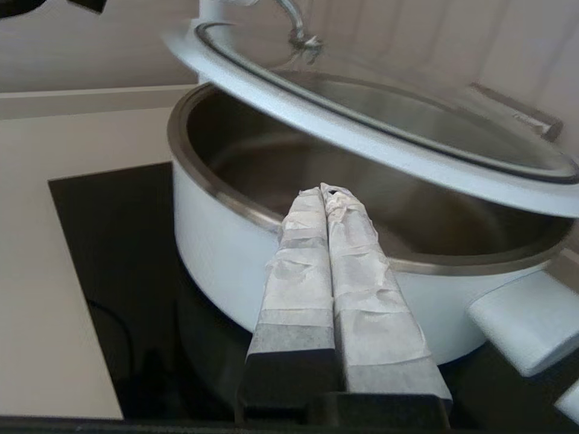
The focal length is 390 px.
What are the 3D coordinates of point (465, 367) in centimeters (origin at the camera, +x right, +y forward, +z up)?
(12.9, 28.3, -11.1)

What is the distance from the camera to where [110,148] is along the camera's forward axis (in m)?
0.466

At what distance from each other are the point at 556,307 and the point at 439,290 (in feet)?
0.217

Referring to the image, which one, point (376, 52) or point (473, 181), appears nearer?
point (473, 181)

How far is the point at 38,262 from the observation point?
0.309m

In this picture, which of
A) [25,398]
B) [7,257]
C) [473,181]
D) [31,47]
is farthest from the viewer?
[31,47]

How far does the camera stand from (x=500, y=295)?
0.223 meters

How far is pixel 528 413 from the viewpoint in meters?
0.259

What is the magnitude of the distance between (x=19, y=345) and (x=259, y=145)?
27.8 cm

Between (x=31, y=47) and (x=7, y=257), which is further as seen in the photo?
(x=31, y=47)

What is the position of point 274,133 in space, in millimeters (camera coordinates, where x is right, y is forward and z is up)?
(-17, 435, 93)

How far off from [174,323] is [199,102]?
0.613ft

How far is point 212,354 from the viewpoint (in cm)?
26.6

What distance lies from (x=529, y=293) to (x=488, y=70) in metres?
0.327

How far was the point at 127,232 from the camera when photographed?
1.153 feet

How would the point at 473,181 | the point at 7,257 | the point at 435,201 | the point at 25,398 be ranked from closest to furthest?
the point at 473,181 < the point at 25,398 < the point at 7,257 < the point at 435,201

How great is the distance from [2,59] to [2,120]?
3.30 inches

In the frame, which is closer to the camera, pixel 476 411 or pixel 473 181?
pixel 473 181

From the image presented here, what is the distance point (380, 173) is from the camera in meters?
0.423

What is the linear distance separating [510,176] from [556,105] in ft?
0.885

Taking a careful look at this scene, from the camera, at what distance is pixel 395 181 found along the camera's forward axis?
16.39 inches

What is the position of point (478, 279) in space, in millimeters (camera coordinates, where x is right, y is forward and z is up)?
(105, 214, -35)

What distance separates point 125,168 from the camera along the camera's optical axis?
435 millimetres
